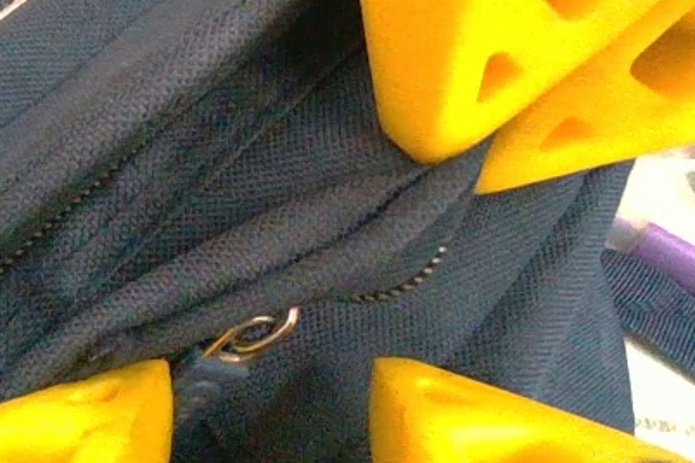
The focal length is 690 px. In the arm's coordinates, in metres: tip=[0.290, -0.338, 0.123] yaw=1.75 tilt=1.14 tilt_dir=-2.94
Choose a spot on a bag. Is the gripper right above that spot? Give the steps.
Bag: at (51, 145)
Where the gripper would land: (272, 427)
Error right in the image ≈ -0.028 m
Error up in the image ≈ 0.025 m
Image right, in the arm's axes = (cos(yaw), sin(yaw)) = (cos(1.75), sin(1.75)) = (-0.178, 0.984)
Image up, in the arm's axes = (-sin(yaw), cos(yaw)) = (-0.984, -0.178)
Move = error right × image right + error up × image up = -0.028 × (-0.178, 0.984) + 0.025 × (-0.984, -0.178) = (-0.020, -0.032) m
Target = tip + move = (0.290, -0.338) + (-0.020, -0.032) = (0.270, -0.370) m
Distance to move = √((-0.020)² + (-0.032)²) = 0.038 m
Lined up (within 0.02 m)? 0.038 ≥ 0.02, so no
